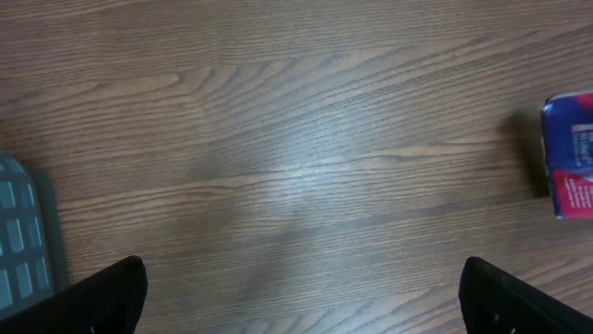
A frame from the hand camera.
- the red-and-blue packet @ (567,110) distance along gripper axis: 22.1 cm.
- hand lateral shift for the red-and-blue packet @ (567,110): 26.7 cm right.
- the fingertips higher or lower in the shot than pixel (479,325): Higher.
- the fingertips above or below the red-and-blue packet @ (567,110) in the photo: Below.
